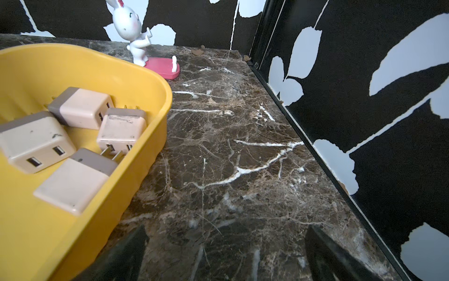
- Is the gripper to the left of the yellow bin @ (x=52, y=242) in the image? (yes/no)
- no
- find the forward offset of the yellow bin @ (x=52, y=242) from the fingertips along the gripper's axis
Measure in inches.
- 0.6 in
- Is the yellow bin @ (x=52, y=242) higher or lower than the gripper's aim point in the wrist camera, and by what distance? Measure in inches.
- down by 1.3 in
